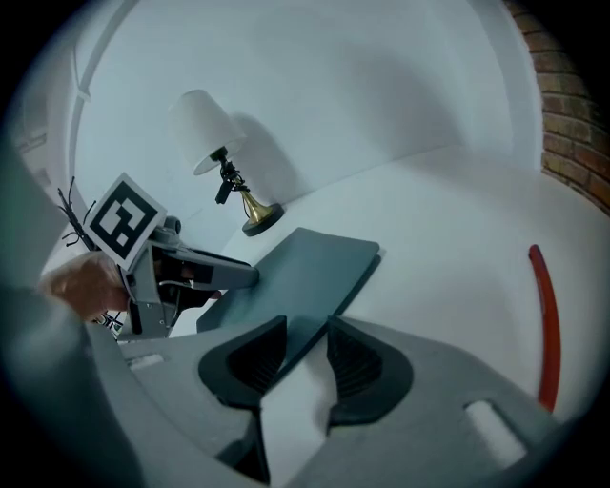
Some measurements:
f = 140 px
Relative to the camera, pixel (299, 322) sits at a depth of 11.4 centimetres.
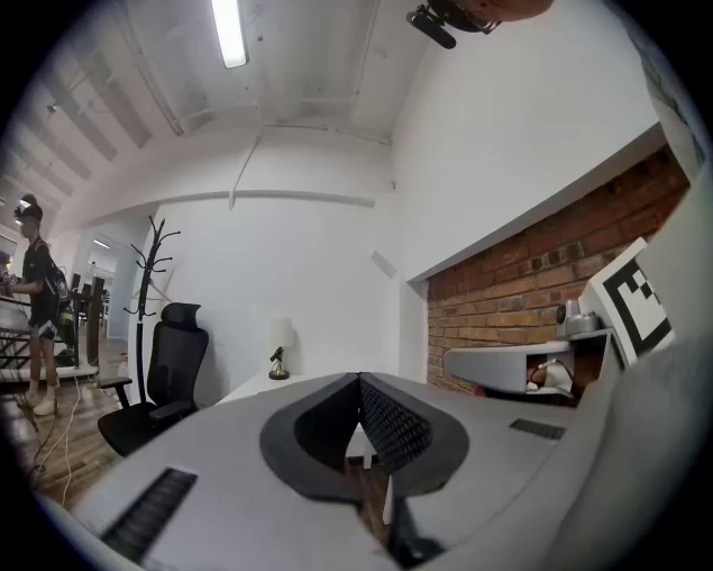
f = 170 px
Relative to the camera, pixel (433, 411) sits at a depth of 5.3 centimetres.
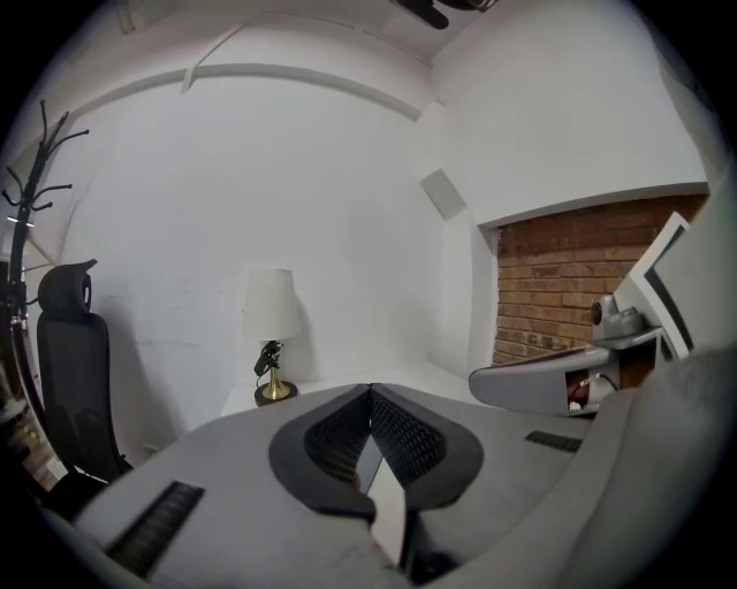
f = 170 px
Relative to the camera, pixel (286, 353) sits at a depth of 54.4 centimetres.
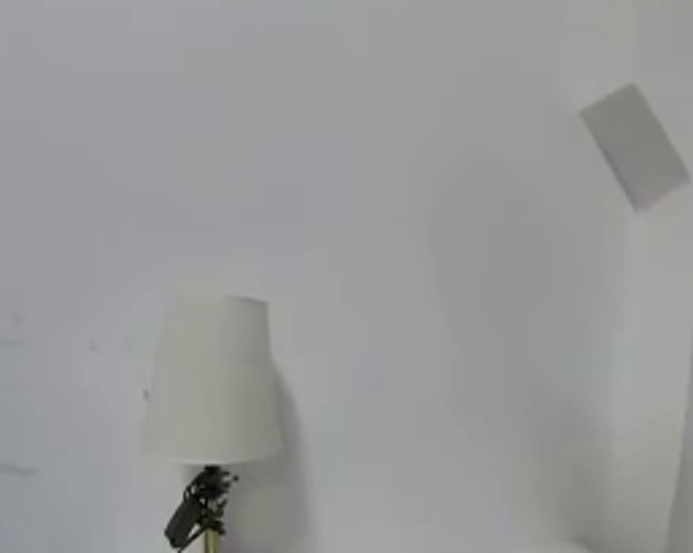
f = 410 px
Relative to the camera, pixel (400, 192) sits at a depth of 67.8 centimetres.
